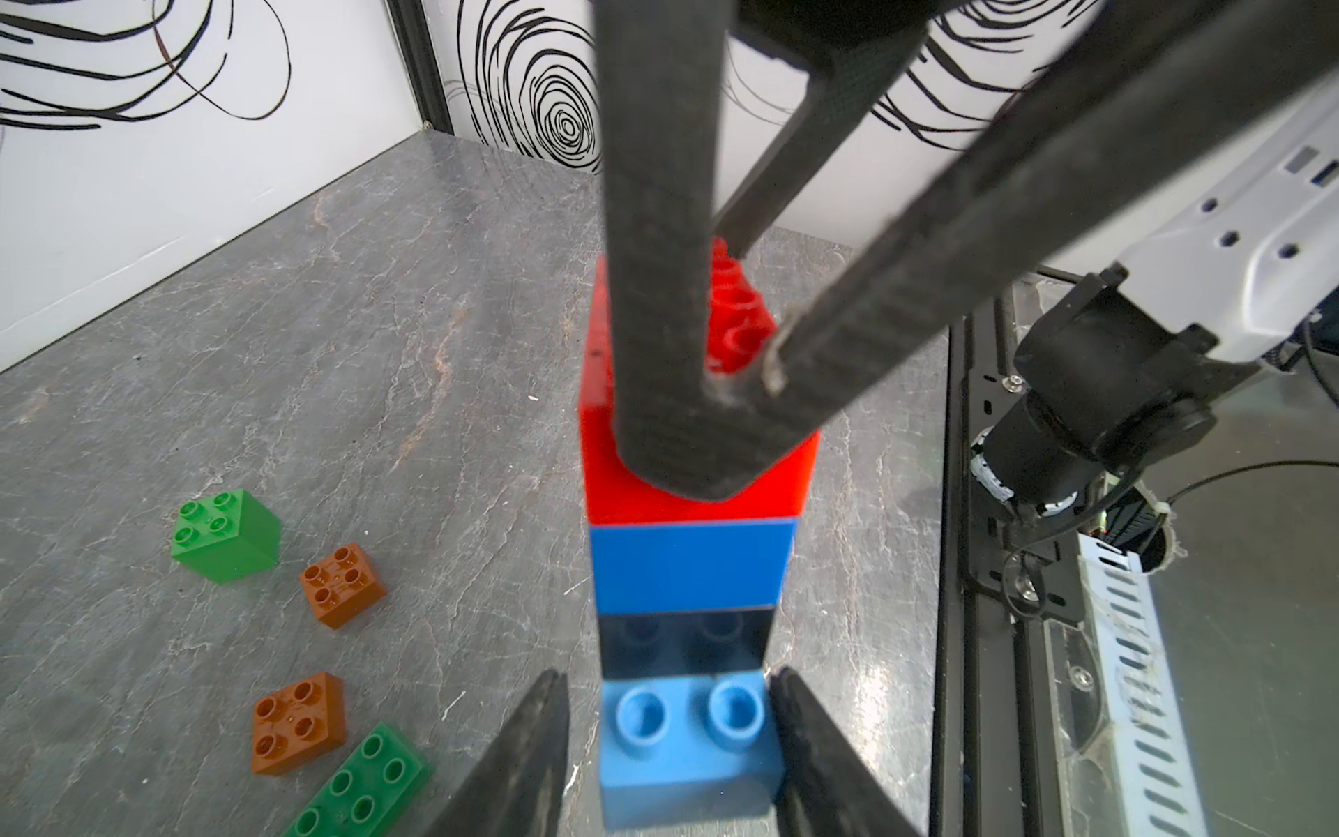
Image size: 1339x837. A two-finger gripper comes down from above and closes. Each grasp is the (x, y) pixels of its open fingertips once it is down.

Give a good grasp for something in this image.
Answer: [[298, 619], [393, 557]]

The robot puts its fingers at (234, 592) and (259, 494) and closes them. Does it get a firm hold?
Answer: Yes

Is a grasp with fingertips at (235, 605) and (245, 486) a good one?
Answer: Yes

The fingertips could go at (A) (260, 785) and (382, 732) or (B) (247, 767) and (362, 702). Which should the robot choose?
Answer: B

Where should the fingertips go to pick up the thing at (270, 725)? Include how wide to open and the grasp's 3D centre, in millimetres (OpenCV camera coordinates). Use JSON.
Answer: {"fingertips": [[244, 753], [363, 697]], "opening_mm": 54, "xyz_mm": [-184, 144, 240]}

